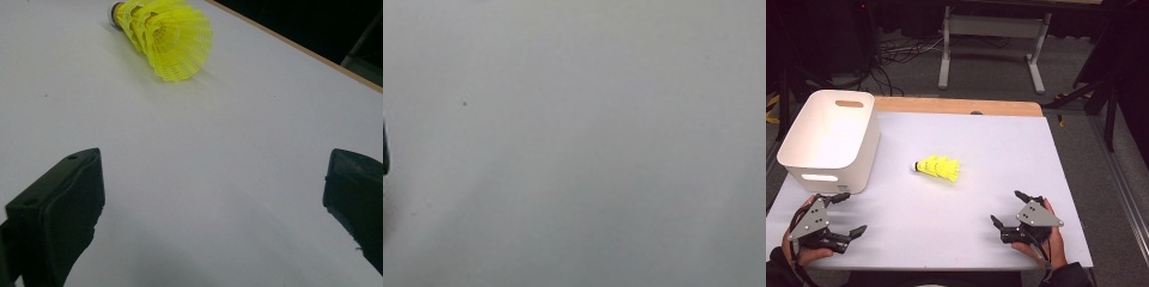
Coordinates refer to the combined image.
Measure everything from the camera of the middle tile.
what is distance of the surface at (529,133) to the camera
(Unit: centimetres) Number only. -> 19.2
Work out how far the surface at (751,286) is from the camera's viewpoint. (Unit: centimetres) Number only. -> 13.9
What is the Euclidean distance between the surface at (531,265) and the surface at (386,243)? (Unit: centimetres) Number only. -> 5.4
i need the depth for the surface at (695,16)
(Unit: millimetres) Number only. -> 224
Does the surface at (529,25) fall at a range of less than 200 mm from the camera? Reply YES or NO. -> NO
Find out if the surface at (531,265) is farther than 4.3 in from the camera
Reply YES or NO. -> YES
